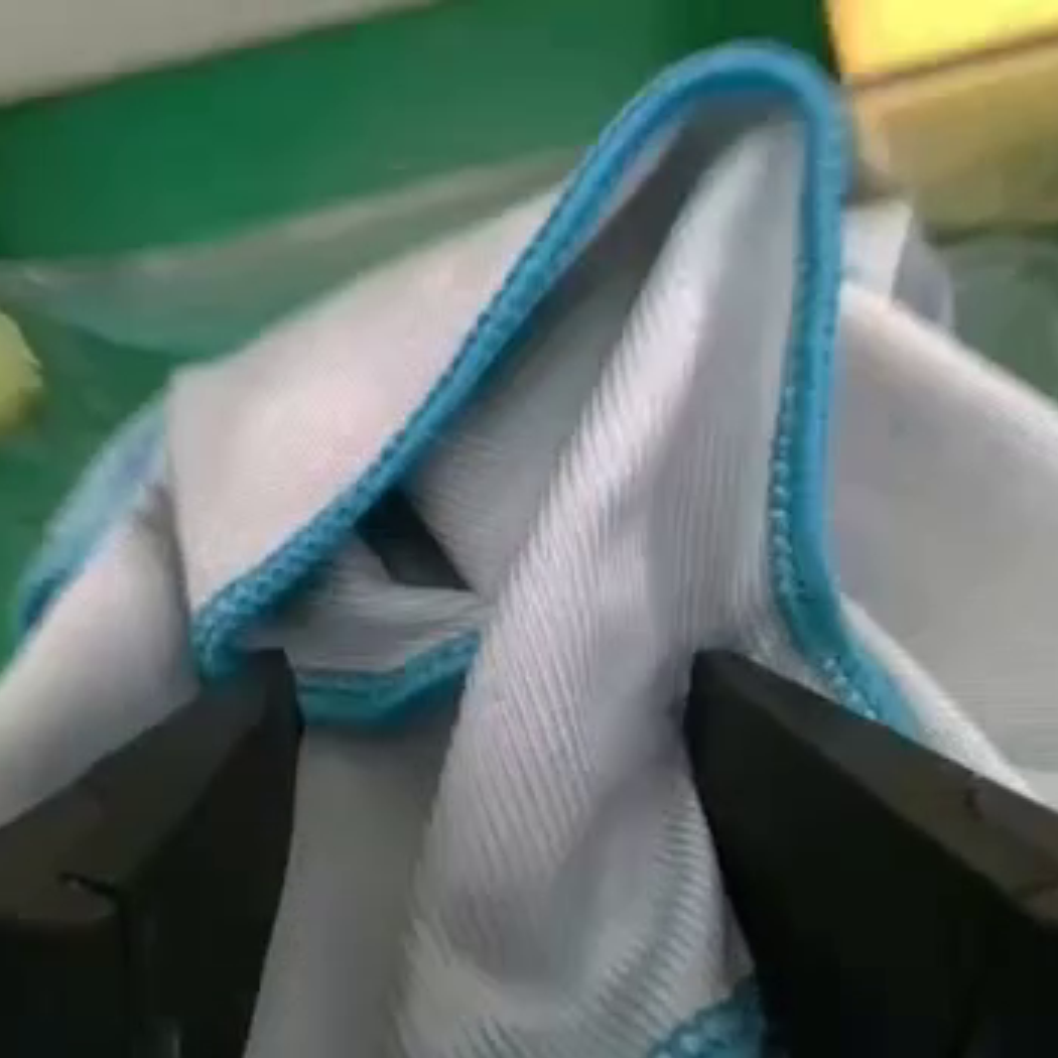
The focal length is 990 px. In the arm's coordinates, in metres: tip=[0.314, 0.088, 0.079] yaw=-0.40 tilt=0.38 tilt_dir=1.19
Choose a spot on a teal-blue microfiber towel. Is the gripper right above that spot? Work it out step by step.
Teal-blue microfiber towel: at (557, 606)
Where the gripper would land: (505, 715)
Offset right in the image ≈ 0.003 m
Offset up in the image ≈ 0.012 m
Image right, in the arm's axes = (cos(yaw), sin(yaw)) = (cos(-0.40), sin(-0.40)) = (0.921, -0.389)
Image up, in the arm's axes = (-sin(yaw), cos(yaw)) = (0.389, 0.921)
Move = offset right × image right + offset up × image up = 0.003 × (0.921, -0.389) + 0.012 × (0.389, 0.921) = (0.007, 0.010) m
New position = tip + move = (0.314, 0.088) + (0.007, 0.010) = (0.321, 0.098) m
Distance to move = √(0.007² + 0.010²) = 0.012 m
Lined up (within 0.02 m)? 0.012 < 0.02, so yes
